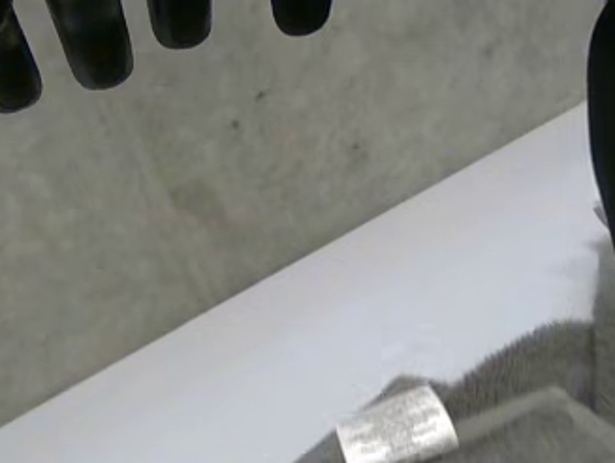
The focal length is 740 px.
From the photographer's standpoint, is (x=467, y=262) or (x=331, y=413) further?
(x=467, y=262)

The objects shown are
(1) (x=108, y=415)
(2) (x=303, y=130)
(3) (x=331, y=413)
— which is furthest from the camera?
(2) (x=303, y=130)

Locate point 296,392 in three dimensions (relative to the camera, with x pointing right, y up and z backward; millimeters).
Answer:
(-8, -117, -527)

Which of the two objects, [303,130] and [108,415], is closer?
[108,415]

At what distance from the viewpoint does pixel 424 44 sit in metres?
0.821

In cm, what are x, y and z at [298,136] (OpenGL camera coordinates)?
(-0.9, 9.6, -76.8)

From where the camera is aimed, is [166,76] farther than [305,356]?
Yes

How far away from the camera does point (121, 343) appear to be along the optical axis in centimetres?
70.6

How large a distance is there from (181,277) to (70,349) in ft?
0.406

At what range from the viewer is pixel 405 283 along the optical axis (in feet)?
2.051

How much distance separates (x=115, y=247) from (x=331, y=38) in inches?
11.97

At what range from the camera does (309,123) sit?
77.2 cm

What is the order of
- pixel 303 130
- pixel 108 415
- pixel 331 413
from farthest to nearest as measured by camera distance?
pixel 303 130 > pixel 108 415 > pixel 331 413

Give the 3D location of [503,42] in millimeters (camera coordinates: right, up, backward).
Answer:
(225, 216, -864)

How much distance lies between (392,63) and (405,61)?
17mm

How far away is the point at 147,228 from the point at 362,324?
0.246 metres

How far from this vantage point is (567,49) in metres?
0.904

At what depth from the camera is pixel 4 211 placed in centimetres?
65.7

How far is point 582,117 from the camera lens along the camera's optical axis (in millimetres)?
868

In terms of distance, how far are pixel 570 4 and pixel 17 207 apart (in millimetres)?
668

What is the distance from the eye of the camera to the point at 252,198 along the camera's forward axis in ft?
2.467

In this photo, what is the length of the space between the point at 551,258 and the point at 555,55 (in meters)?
0.417

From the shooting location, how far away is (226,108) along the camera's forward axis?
0.735 meters
